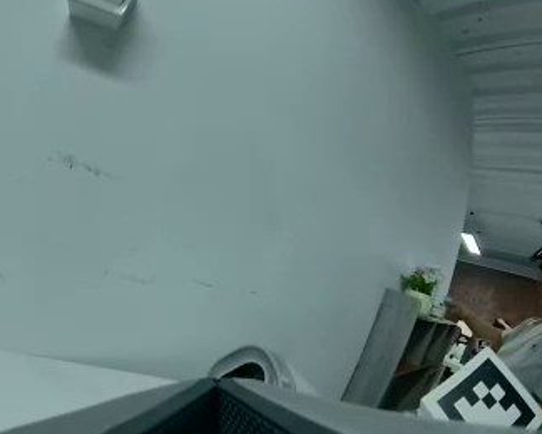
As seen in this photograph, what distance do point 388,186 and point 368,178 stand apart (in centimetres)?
12.2

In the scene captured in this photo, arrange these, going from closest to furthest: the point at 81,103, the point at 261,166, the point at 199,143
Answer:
the point at 81,103 → the point at 199,143 → the point at 261,166

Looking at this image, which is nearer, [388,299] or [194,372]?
[194,372]

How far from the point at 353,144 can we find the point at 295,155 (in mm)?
213

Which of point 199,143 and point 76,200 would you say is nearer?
point 76,200

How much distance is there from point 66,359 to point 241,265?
344 mm

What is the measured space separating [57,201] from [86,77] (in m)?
0.183

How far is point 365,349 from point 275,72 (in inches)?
34.01

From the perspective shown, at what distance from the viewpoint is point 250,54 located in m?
0.447

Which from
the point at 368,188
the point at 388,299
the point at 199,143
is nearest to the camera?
the point at 199,143

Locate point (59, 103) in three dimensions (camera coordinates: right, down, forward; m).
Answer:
(-0.275, -0.169, 0.259)

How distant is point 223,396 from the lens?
87 mm

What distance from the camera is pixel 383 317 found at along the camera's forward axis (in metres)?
0.807

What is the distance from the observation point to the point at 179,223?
381 millimetres

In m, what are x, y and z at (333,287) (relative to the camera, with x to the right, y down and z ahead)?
(0.166, 0.178, 0.647)

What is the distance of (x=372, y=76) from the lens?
704mm

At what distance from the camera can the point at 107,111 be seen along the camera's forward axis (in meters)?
0.302

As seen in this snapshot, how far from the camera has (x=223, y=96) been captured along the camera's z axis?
1.369 ft

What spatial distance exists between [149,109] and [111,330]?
35.0 centimetres

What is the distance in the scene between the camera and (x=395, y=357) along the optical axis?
2.370ft

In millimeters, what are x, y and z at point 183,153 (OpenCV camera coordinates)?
(-134, -103, 378)

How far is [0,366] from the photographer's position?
0.585 ft

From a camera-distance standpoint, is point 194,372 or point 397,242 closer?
point 194,372
